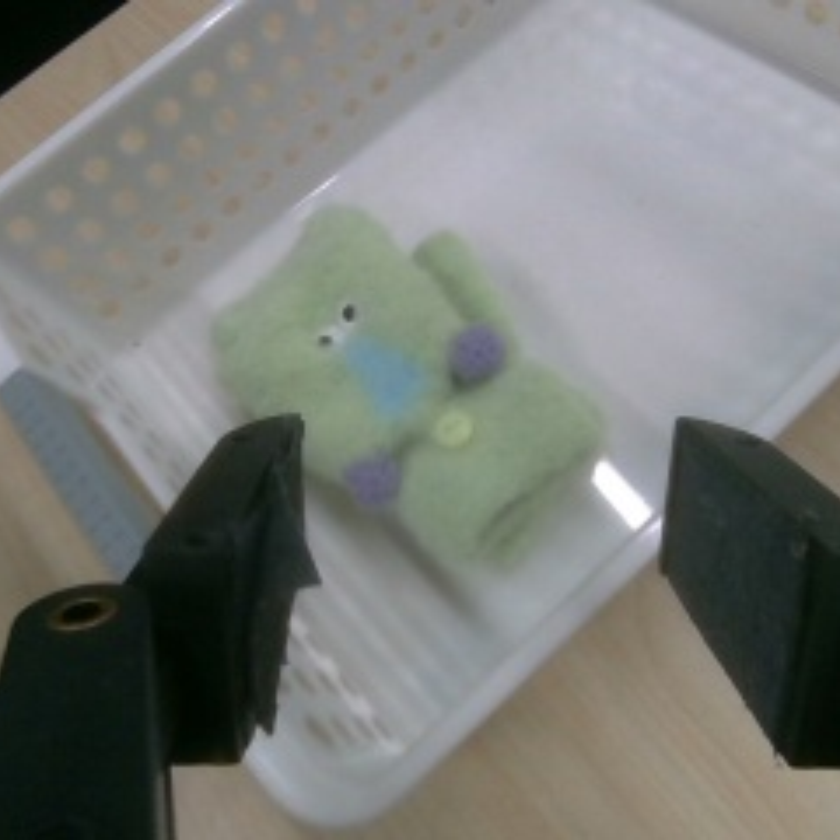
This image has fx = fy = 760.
If the left and right halves of the photo were swapped, would the part of the basket near (712, 166) end up in the left half?
yes
Which side of the image centre is crowded by the basket near (712, 166), right or left?
right
